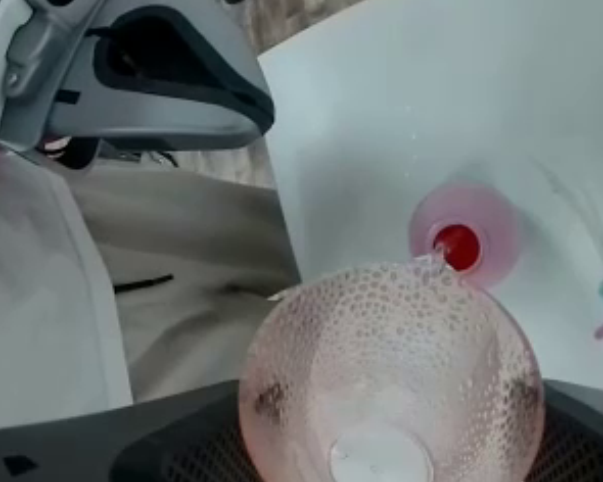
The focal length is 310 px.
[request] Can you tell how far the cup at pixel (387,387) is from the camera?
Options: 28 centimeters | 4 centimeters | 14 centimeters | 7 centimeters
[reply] 7 centimeters
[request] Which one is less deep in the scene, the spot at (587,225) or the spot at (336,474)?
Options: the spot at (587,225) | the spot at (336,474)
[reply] the spot at (336,474)
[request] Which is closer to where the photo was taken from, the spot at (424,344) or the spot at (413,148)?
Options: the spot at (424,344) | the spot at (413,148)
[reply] the spot at (424,344)
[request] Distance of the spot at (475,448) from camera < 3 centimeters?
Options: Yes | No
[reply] No
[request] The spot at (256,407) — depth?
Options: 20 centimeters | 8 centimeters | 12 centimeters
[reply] 8 centimeters
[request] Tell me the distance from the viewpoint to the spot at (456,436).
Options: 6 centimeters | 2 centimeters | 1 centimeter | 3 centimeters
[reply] 6 centimeters
